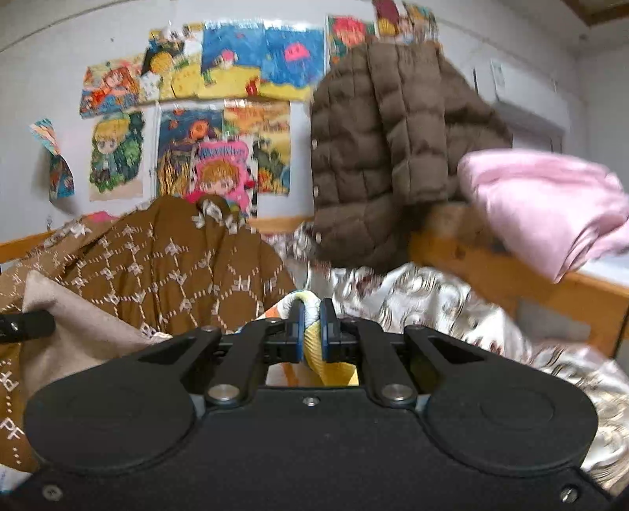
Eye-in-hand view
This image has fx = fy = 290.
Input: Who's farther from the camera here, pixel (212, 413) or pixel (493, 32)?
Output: pixel (493, 32)
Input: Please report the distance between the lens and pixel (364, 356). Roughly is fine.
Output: 8 cm
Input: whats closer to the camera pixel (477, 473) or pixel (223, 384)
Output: pixel (477, 473)
